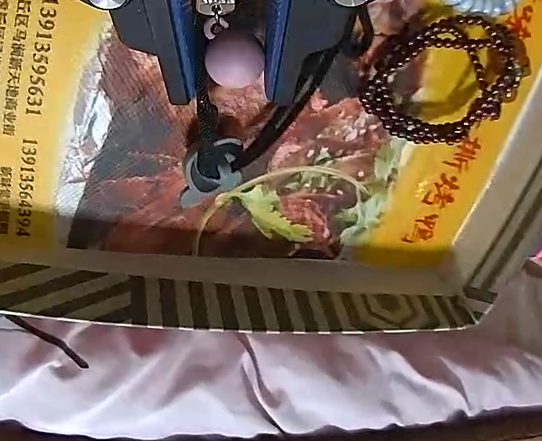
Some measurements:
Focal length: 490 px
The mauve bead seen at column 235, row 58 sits 11.9 centimeters from the camera.
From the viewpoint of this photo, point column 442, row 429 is 43.3 centimeters away.
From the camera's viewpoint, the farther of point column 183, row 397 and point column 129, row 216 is point column 183, row 397.
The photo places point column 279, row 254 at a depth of 18.7 centimeters.
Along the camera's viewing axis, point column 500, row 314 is 49.3 centimeters out.
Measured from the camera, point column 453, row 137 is 16.2 centimeters away.
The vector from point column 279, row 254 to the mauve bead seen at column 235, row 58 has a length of 8.8 centimeters.
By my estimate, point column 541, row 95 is 17.9 centimeters from the camera.
